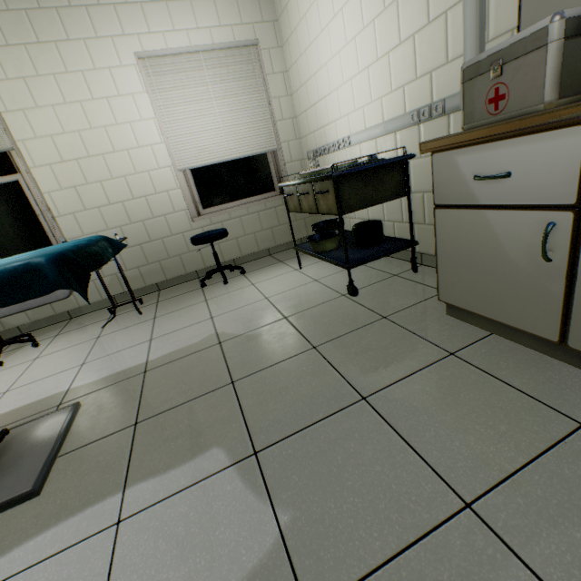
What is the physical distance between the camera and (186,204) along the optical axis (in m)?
3.52

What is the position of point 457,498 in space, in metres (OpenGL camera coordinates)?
(0.48, -0.60, -0.83)

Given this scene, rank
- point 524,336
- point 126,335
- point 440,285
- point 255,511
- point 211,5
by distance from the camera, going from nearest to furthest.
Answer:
point 255,511 → point 524,336 → point 440,285 → point 126,335 → point 211,5

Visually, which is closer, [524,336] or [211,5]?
[524,336]

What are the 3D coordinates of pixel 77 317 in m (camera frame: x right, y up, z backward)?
(-2.50, -0.31, -3.41)

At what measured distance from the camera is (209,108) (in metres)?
3.31

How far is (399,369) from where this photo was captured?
1378 millimetres

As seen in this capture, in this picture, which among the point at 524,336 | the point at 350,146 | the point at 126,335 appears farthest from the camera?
the point at 350,146

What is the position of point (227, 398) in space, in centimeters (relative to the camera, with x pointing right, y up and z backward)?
(-32, -55, -146)

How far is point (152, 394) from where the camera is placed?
64.8 inches

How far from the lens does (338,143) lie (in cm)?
298

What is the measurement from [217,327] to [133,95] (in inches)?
107

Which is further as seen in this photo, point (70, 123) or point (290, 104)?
point (290, 104)

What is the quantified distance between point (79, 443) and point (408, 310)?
6.32 ft

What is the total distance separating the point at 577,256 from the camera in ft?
3.27

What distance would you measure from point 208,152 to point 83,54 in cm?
140

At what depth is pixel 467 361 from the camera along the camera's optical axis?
4.34 feet

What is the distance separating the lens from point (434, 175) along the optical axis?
142 centimetres

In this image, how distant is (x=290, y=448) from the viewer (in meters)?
1.11

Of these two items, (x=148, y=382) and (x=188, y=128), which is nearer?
(x=148, y=382)

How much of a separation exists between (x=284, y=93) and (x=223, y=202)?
1.54 m

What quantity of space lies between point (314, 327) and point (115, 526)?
4.36ft

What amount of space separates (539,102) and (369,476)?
1.44m
